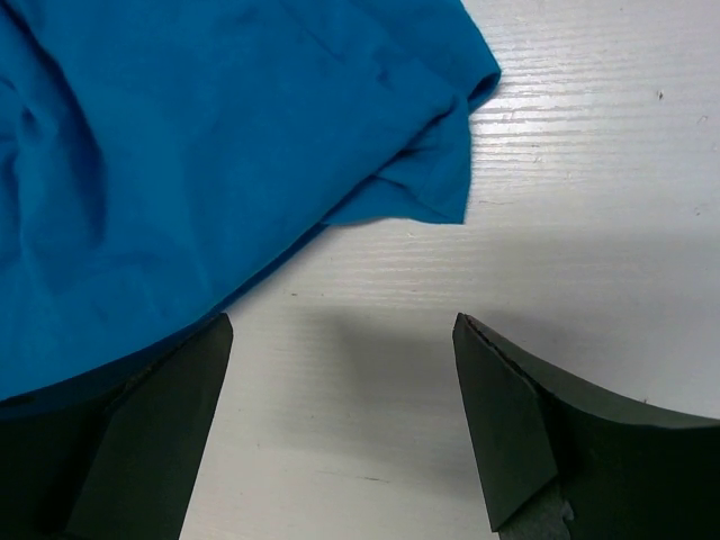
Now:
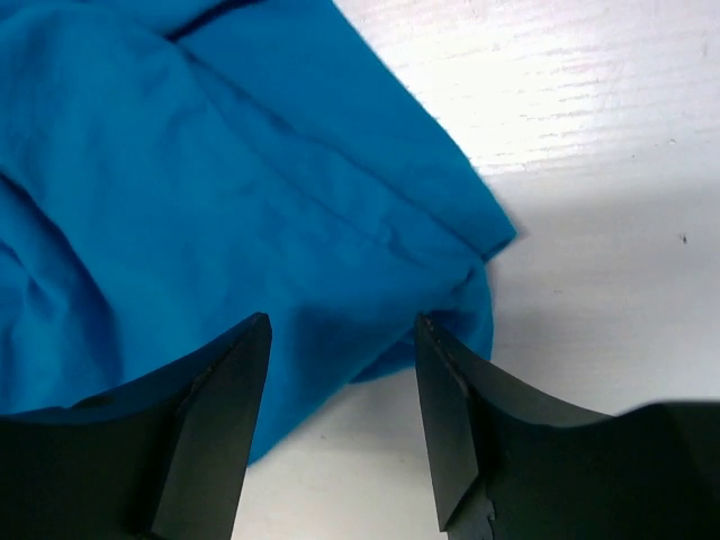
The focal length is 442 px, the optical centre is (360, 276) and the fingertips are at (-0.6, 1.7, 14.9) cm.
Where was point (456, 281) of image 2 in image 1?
[438, 110]
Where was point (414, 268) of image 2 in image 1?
[398, 101]
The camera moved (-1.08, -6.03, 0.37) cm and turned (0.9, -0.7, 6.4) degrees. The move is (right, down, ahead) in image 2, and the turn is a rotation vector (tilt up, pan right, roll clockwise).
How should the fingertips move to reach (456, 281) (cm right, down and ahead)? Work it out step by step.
In image 1: (438, 110)
Lens distortion: small
Corrected for the turn = (438, 110) rotated by (-0.9, 0.7, -6.4) degrees = (425, 110)
Disparity in y = 110 - 281 = -171 px
Pixels from centre = 110 - 276 = -166 px
Depth = (focal length × move down - pixels from centre × move ahead) / disparity = (442 × (-6.03) - (-166) × 0.37) / (-171) = (-2665.26 - (-61.42)) / (-171) = -2603.84 / (-171) = 15.2 cm
Right of the camera = (x - centre x) × depth / focal length = (456 - 360) × 15.2 / 442 = 3.3 cm
Down from the camera = (y - centre y) × depth / focal length = (281 - 276) × 15.2 / 442 = 0.2 cm
Offset = (right, down, depth) - fingertips = (3.3, 0.2, 15.2) - (-0.6, 1.7, 14.9) = (3.9, -1.5, 0.3) cm
Between the fingers? maybe
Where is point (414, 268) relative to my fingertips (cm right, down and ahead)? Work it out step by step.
In image 1: (398, 101)
Lens distortion: small
Corrected for the turn = (398, 101) rotated by (-0.9, 0.7, -6.4) degrees = (384, 105)
Disparity in y = 105 - 268 = -163 px
Pixels from centre = 105 - 276 = -171 px
Depth = (focal length × move down - pixels from centre × move ahead) / disparity = (442 × (-6.03) - (-171) × 0.37) / (-163) = (-2665.26 - (-63.27)) / (-163) = -2601.99 / (-163) = 16.0 cm
Right of the camera = (x - centre x) × depth / focal length = (414 - 360) × 16.0 / 442 = 2.0 cm
Down from the camera = (y - centre y) × depth / focal length = (268 - 276) × 16.0 / 442 = -0.3 cm
Offset = (right, down, depth) - fingertips = (2.0, -0.3, 16.0) - (-0.6, 1.7, 14.9) = (2.6, -2.0, 1.1) cm
Between the fingers? no
